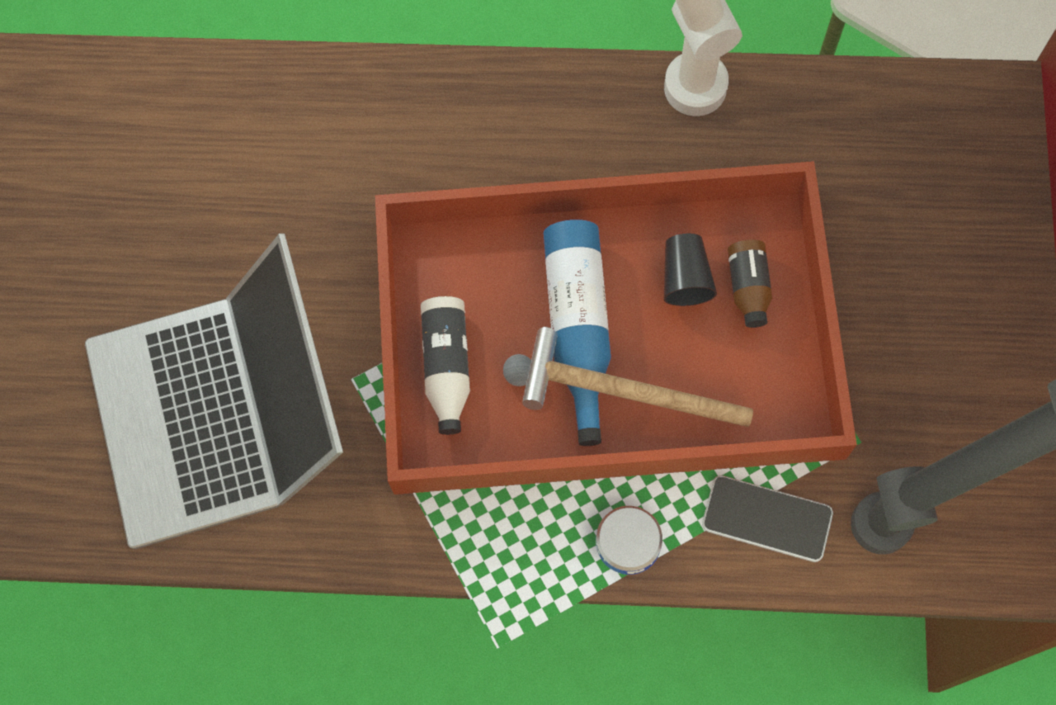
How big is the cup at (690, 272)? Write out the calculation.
Physical size: about 10.1 cm
Opposite edges: (690, 234), (690, 305)
Size in the image = 305 - 234 = 71 px
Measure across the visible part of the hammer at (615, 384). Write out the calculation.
Physical size: about 29.5 cm
Opposite edges: (529, 366), (751, 414)
Size in the image = sqrt((751 - 529)^2 + (414 - 366)^2) = 227 px
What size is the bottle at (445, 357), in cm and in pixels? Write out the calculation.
Physical size: about 18.6 cm
Opposite edges: (442, 296), (450, 434)
Size in the image = sqrt((450 - 442)^2 + (434 - 296)^2) = 138 px
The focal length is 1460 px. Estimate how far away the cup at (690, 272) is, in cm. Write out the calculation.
Depth = focal length * physical size / size in the image = 1460 * 10.1 / 71 = 207.7 cm
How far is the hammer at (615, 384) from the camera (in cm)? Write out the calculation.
Depth = focal length * physical size / size in the image = 1460 * 29.5 / 227 = 189.7 cm
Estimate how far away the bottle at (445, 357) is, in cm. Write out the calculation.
Depth = focal length * physical size / size in the image = 1460 * 18.6 / 138 = 196.8 cm
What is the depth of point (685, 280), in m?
1.944
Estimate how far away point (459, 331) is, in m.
1.951
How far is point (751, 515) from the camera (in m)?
1.907
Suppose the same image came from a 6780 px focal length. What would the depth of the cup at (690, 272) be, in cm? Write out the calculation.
Depth = focal length * physical size / size in the image = 6780 * 10.1 / 71 = 964.5 cm
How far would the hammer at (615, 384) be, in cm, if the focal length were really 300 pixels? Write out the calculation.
Depth = focal length * physical size / size in the image = 300 * 29.5 / 227 = 39.0 cm
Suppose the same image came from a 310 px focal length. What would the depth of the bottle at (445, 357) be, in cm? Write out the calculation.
Depth = focal length * physical size / size in the image = 310 * 18.6 / 138 = 41.8 cm
